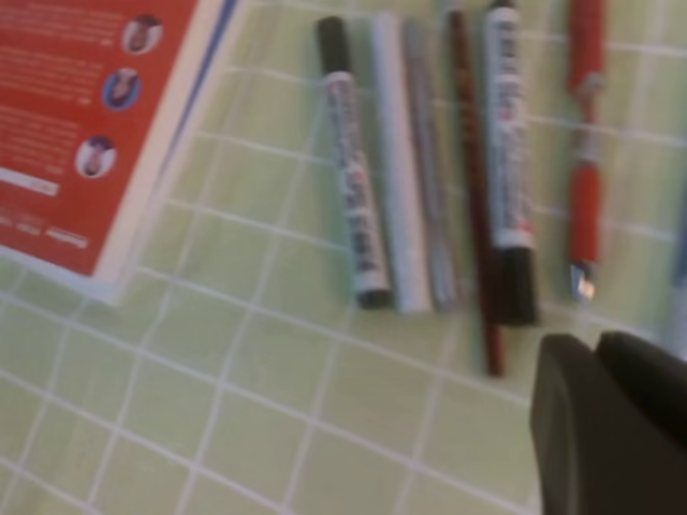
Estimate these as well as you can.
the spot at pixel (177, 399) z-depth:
314 mm
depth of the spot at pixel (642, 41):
282 mm
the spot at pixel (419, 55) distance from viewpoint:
312 mm
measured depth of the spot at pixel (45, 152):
348 mm
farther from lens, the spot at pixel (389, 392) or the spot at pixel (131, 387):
the spot at pixel (131, 387)
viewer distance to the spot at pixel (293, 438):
290 mm
